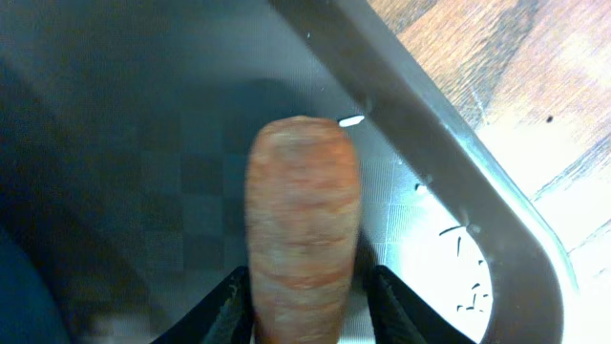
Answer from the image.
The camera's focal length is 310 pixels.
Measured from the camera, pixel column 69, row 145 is 9.1 centimetres away.
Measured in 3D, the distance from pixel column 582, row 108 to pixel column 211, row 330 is 11.3 centimetres.
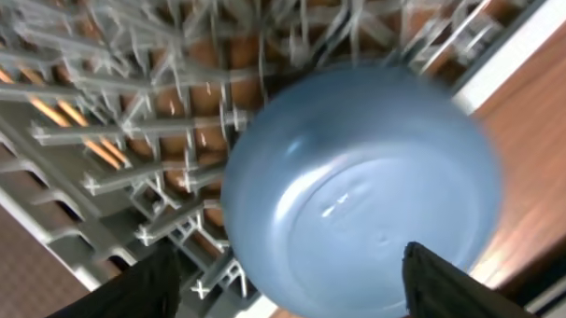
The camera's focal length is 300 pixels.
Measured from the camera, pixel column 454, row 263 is 19.9 centimetres away.
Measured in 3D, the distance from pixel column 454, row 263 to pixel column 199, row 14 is 27.6 centimetres.
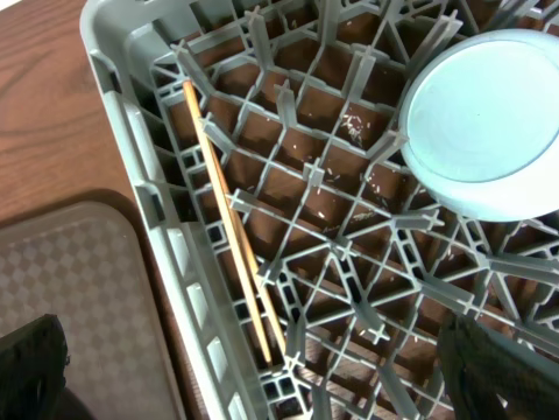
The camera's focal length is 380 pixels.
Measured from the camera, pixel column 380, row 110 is 30.8 centimetres away.
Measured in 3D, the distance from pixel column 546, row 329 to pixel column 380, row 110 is 20.3 centimetres.
